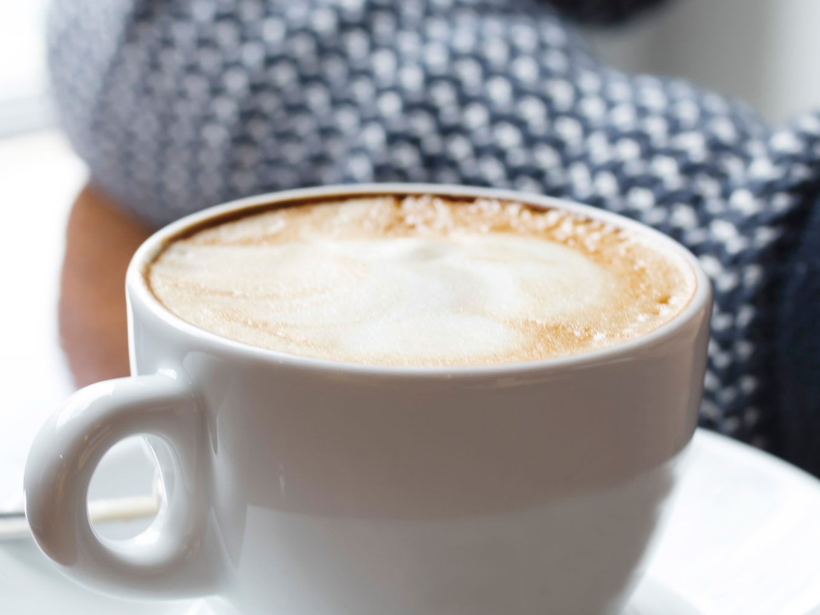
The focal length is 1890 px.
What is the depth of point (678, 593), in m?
0.346
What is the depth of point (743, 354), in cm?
40.3
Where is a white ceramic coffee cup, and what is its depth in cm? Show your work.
Pixel: (382, 490)
Opposite edges: (26, 485), (663, 494)
Apparent size = √((663 − 26)² + (494 − 485)²) = 637 px
Real size ≈ 10.0 cm
Distance = focal length × real size ÷ apparent size = 1890 × 10.0 ÷ 637 = 29.7 cm
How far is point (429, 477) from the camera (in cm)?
28.4
